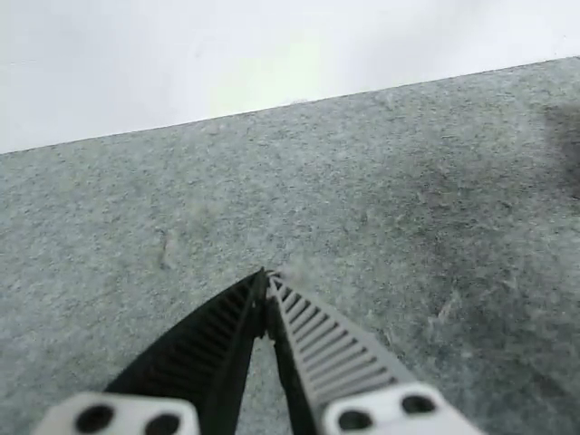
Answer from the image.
distance camera the spot at pixel (362, 233)
Answer in cm. 28.0
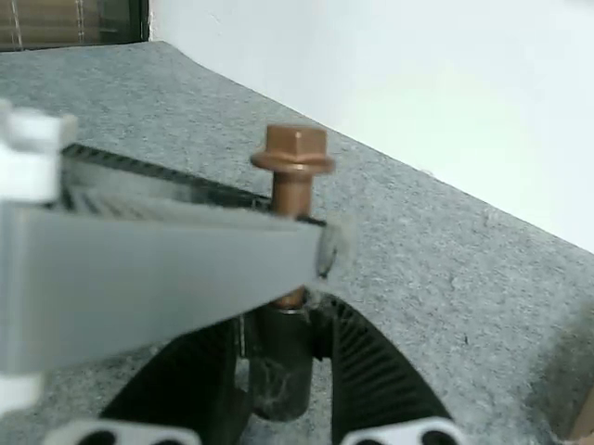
distance camera the spot at pixel (428, 57)
Answer in cm. 43.7
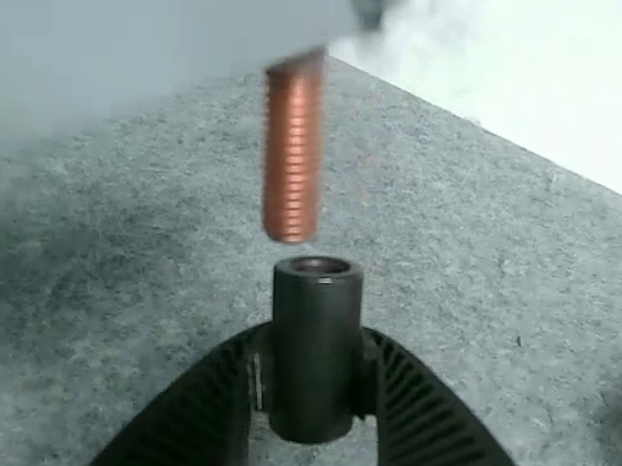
distance camera the upright black sleeve at pixel (318, 333)
Answer in cm. 11.7
